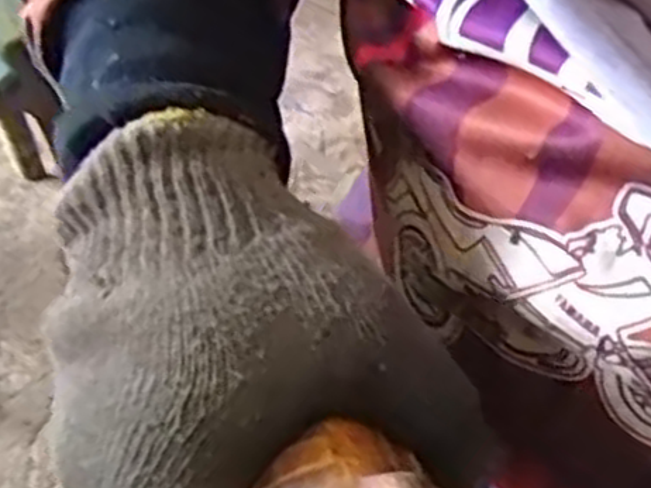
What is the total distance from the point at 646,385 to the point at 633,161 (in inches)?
2.25

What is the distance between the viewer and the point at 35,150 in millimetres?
1526

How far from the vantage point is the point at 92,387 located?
0.233 meters

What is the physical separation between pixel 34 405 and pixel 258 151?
1132 millimetres

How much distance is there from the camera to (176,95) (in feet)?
0.831

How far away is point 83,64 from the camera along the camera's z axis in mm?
273

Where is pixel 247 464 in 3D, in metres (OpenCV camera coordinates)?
(-0.019, 0.053, 0.224)

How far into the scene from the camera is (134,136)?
251mm

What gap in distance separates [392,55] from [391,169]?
0.035 metres

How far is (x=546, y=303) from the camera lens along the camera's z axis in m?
0.242

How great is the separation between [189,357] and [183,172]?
5.1 centimetres

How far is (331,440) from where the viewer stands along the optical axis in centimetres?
23.2

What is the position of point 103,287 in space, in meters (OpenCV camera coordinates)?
(-0.056, 0.011, 0.244)

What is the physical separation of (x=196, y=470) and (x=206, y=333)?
3.2 centimetres

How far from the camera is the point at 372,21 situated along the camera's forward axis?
0.317m

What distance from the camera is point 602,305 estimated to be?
0.231m

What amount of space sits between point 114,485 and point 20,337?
1206 mm

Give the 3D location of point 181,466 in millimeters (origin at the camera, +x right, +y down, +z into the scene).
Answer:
(-33, 51, 216)
